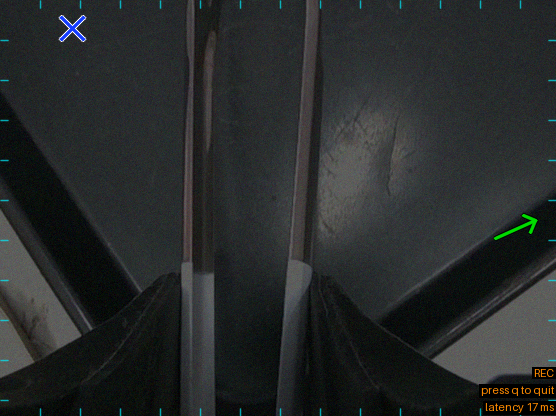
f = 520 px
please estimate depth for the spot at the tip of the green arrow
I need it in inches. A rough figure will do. 7 inches
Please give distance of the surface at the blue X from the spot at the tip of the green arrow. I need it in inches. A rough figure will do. 7 inches
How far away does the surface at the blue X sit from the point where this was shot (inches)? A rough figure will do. 8 inches
